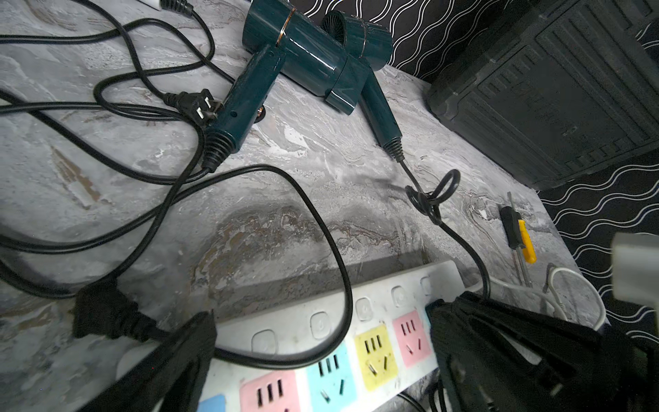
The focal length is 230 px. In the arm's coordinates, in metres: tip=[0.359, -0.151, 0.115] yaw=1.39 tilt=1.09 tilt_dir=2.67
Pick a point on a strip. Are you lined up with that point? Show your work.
Strip: pixel (285, 331)
Where the gripper would land if it went straight down: (271, 331)
Offset right in the image ~ 0.010 m
Offset up in the image ~ 0.001 m
Image right, in the arm's axes = (cos(yaw), sin(yaw)) = (cos(1.39), sin(1.39)) = (0.180, 0.984)
Image up, in the arm's axes = (-sin(yaw), cos(yaw)) = (-0.984, 0.180)
Move = offset right * image right + offset up * image up = 0.010 * (0.180, 0.984) + 0.001 * (-0.984, 0.180) = (0.001, 0.010) m
Target = tip + move = (0.359, -0.151) + (0.001, 0.010) = (0.360, -0.141) m
Distance to move = sqrt(0.001**2 + 0.010**2) = 0.010 m
Lined up (within 0.02 m)? 0.010 < 0.02, so yes
